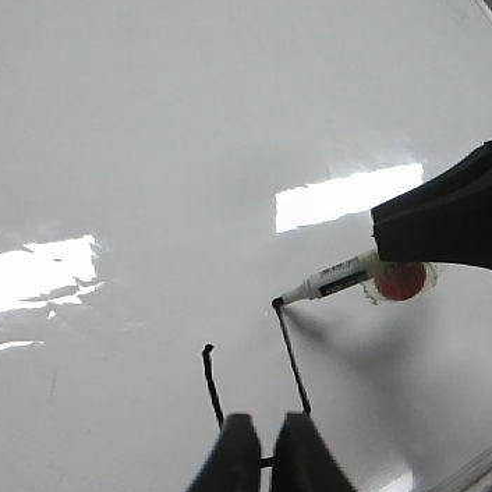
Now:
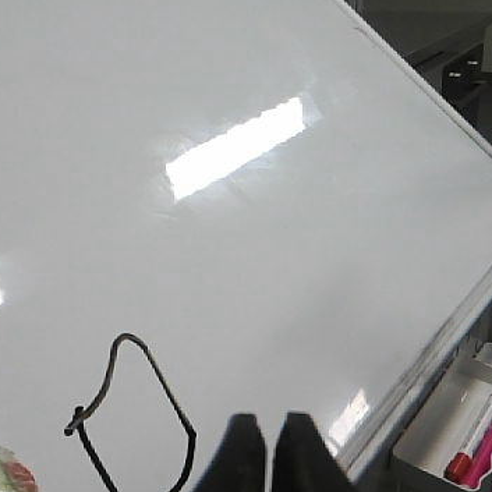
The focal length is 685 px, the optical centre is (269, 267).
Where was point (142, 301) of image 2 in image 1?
[285, 269]
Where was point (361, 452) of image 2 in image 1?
[467, 487]
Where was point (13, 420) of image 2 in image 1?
[150, 336]
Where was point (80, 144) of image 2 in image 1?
[257, 110]
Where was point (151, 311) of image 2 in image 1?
[291, 280]
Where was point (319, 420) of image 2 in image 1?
[432, 440]
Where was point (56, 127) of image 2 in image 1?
[240, 89]
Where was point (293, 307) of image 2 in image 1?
[425, 322]
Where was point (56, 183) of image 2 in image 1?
[230, 138]
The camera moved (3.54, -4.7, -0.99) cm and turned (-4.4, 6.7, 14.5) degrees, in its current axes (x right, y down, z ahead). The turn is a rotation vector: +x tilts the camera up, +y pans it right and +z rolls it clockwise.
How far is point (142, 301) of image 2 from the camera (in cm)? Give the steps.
Match in image 1: (285, 269)
Lens distortion: small
With the camera's turn undone = (285, 269) rotated by (4.4, -6.7, -14.5) degrees = (199, 223)
Parallax in y = 223 − 301 = -78 px
Pixels from centre = 223 − 267 = -44 px
Depth = (focal length × move down − pixels from centre × move ahead) / parallax = (685 × (-4.7) − (-44) × (-0.99)) / (-78) = (-3219.5 − 43.56) / (-78) = -3263.06 / (-78) = 41.8 cm
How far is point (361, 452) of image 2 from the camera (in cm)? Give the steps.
Match in image 1: (467, 487)
Lens distortion: small
With the camera's turn undone = (467, 487) rotated by (4.4, -6.7, -14.5) degrees = (420, 382)
Parallax in y = 382 − 452 = -70 px
Pixels from centre = 382 − 267 = 115 px
Depth = (focal length × move down − pixels from centre × move ahead) / parallax = (685 × (-4.7) − 115 × (-0.99)) / (-70) = (-3219.5 − (-113.85)) / (-70) = -3105.65 / (-70) = 44.4 cm
